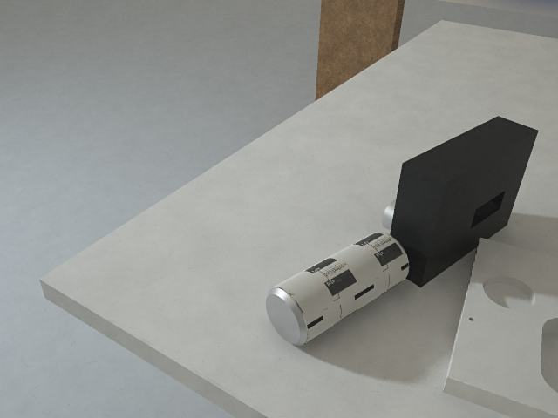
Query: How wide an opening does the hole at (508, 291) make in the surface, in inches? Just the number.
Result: 1.8
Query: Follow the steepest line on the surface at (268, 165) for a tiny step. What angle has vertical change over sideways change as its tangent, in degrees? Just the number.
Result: 0
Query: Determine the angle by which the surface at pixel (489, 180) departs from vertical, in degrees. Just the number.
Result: 0
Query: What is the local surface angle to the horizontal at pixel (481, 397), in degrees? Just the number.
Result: 90
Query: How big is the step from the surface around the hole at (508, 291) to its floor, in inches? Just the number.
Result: 0.4
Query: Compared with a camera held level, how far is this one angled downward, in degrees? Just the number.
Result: 34
